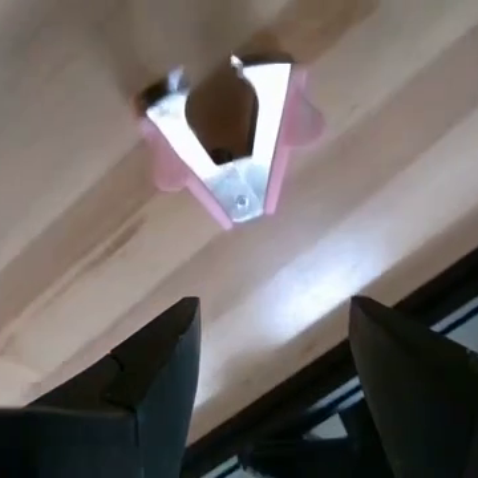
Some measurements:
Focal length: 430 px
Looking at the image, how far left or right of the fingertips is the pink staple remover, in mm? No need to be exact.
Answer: left: 11mm
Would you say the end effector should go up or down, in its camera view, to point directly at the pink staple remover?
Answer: up
